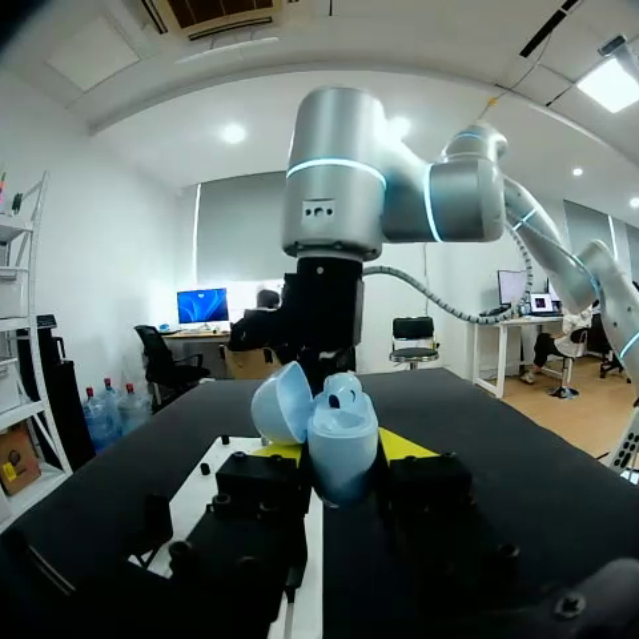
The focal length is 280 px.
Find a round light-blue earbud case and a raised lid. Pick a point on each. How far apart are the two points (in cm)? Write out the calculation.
Round light-blue earbud case: pixel (337, 422), depth ≈ 10.6 cm
Raised lid: pixel (282, 404), depth ≈ 10.9 cm
Difference in the image plane ≈ 2.3 cm
Depth difference = 10.9 - 10.6 = 0.3 cm
Total distance = sqrt(difference in the image plane^2 + depth difference^2) = sqrt(2.3^2 + 0.3^2) = 2.3 cm
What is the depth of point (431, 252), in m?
2.712
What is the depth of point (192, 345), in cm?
253.8
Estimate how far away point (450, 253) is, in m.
2.680
